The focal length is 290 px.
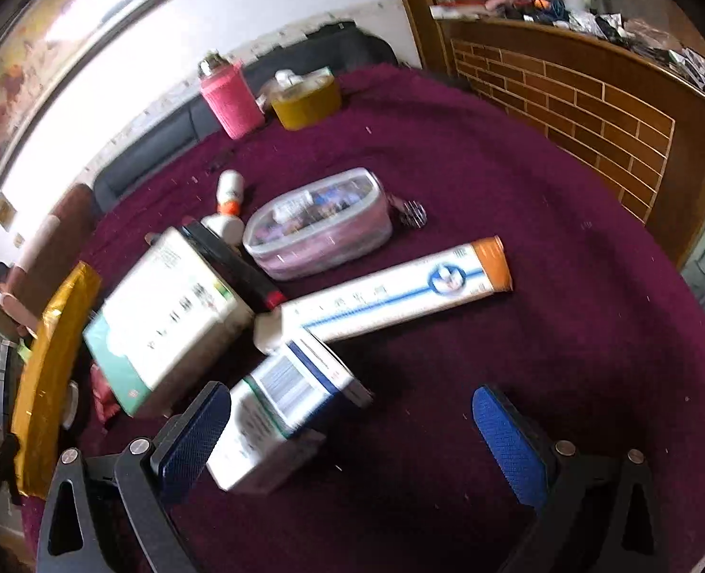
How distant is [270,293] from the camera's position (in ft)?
0.593

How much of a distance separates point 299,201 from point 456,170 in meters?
0.130

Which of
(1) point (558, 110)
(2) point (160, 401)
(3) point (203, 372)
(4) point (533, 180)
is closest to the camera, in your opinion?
(2) point (160, 401)

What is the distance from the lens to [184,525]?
0.365 ft

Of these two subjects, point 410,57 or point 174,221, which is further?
point 410,57

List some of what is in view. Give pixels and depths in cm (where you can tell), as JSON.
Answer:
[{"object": "brick-patterned wooden counter", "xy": [594, 109]}, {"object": "small blue-and-white carton", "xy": [280, 413], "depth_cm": 10.5}]

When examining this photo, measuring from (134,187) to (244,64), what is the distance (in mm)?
914

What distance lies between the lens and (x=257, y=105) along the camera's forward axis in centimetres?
45.2

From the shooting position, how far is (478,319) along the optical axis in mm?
143

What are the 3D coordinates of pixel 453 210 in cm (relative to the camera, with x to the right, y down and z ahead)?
(7.1, -5.4, 19.4)

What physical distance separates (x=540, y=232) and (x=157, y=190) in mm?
642

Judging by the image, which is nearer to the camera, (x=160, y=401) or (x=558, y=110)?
(x=160, y=401)

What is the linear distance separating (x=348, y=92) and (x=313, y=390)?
1.611 feet

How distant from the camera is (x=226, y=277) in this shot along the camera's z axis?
0.205m

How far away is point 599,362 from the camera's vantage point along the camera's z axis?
10.4cm

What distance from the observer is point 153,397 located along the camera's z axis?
13.1cm

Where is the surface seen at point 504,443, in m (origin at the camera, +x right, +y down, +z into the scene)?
(0.050, 0.051, 0.077)

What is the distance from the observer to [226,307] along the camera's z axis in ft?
0.486
